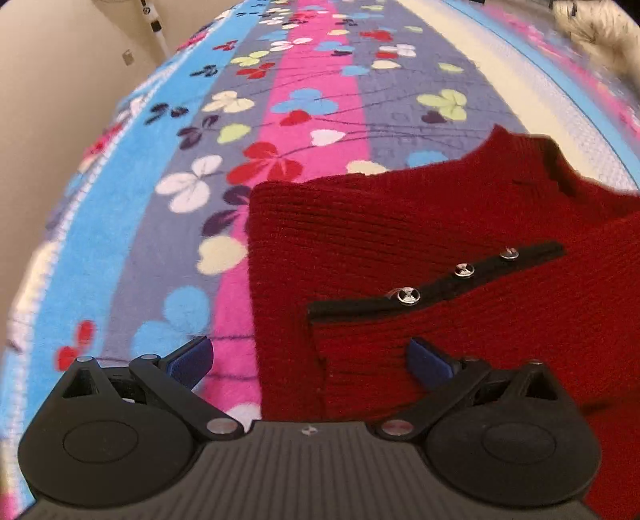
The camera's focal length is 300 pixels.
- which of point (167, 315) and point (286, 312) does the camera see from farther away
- point (167, 315)
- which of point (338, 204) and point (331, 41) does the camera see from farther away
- point (331, 41)
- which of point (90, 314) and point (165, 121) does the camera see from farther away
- point (165, 121)
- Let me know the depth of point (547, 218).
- 17.0 cm
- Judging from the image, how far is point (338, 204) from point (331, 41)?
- 43.5 cm
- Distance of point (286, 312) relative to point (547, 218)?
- 20.0 cm
